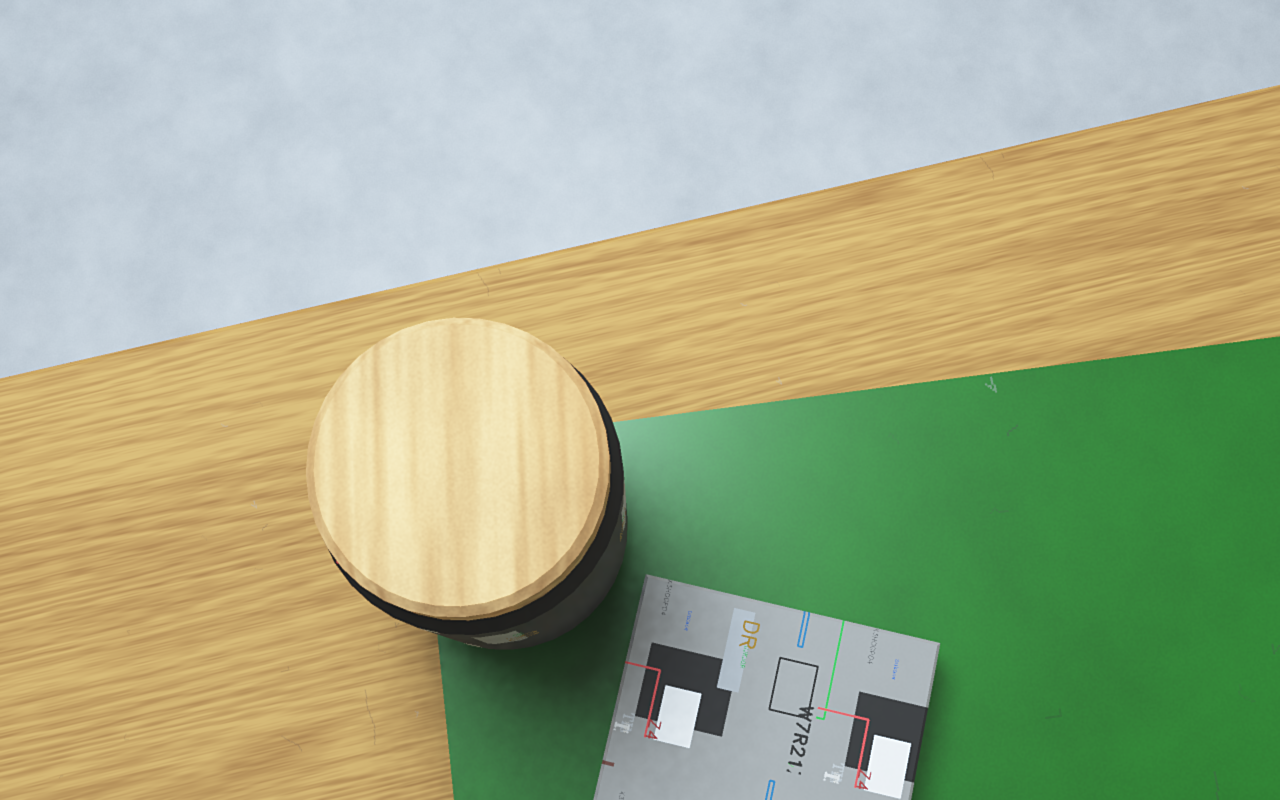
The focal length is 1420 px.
Q1. Estimate depth: the spot at pixel column 881, row 634.
A1. 36.8 cm

Q2. Estimate how far from the lens the spot at pixel column 568, row 133 is.
A2. 108.4 cm

Q3. The jar at column 470, row 484 and the spot at pixel column 946, row 69: which one is nearer to the camera?
A3. the jar at column 470, row 484

Q4. Tell me how far into the scene the spot at pixel column 843, row 697 sits, measured from the camera.
A4. 36.4 cm

Q5. the camera and the spot at pixel column 540, row 29 less than 200 cm apart? Return a boolean.
A5. true

